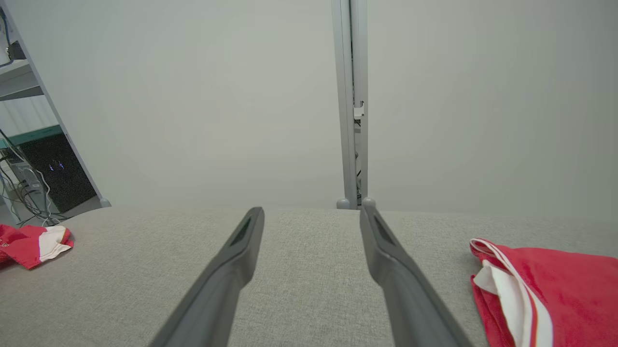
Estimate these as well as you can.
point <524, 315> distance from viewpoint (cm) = 15.7
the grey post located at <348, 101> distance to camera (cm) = 57.0
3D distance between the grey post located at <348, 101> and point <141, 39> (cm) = 56.7
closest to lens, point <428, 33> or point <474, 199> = point <428, 33>
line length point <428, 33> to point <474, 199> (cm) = 40.2
